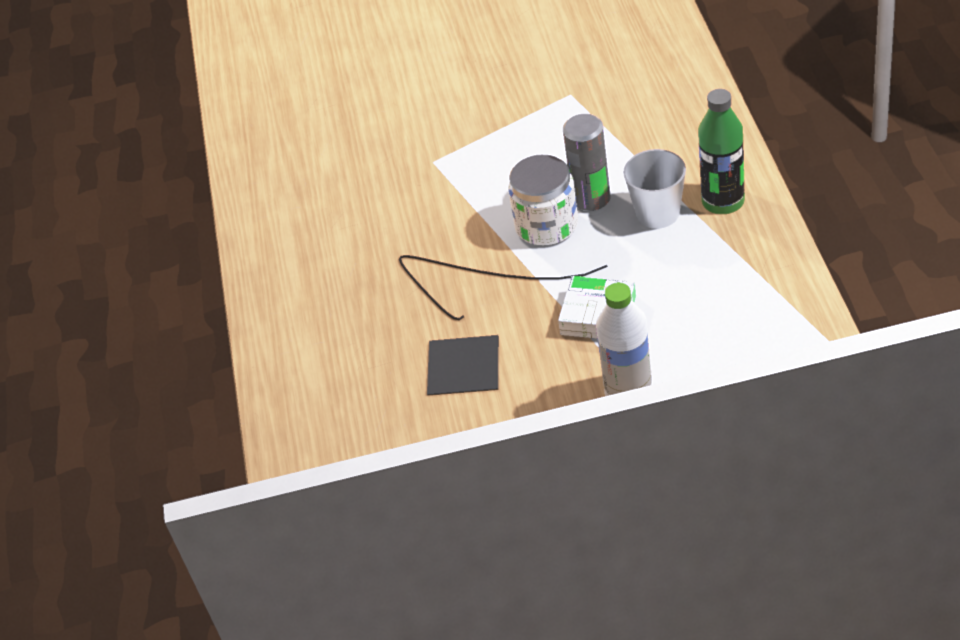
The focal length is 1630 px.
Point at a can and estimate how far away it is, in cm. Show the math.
Location: (587, 160)
Edges: (567, 164), (606, 159)
Span in the image = sqrt((606 - 567)^2 + (164 - 159)^2) = 39 px
True span: about 5.2 cm
Depth = focal length * true span / span in the image = 1630 * 5.2 / 39 = 217.3 cm
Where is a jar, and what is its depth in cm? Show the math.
Location: (542, 199)
Edges: (535, 155), (550, 244)
Span in the image = sqrt((550 - 535)^2 + (244 - 155)^2) = 90 px
True span: about 11.8 cm
Depth = focal length * true span / span in the image = 1630 * 11.8 / 90 = 213.7 cm
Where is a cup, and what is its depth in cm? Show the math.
Location: (655, 186)
Edges: (654, 149), (654, 228)
Span in the image = 228 - 149 = 79 px
True span: about 10.4 cm
Depth = focal length * true span / span in the image = 1630 * 10.4 / 79 = 214.6 cm
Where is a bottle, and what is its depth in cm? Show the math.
Location: (623, 342)
Edges: (598, 340), (647, 335)
Span in the image = sqrt((647 - 598)^2 + (340 - 335)^2) = 49 px
True span: about 5.6 cm
Depth = focal length * true span / span in the image = 1630 * 5.6 / 49 = 186.3 cm
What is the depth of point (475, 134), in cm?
233.0
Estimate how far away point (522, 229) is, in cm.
214.7
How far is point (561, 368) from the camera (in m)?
2.012
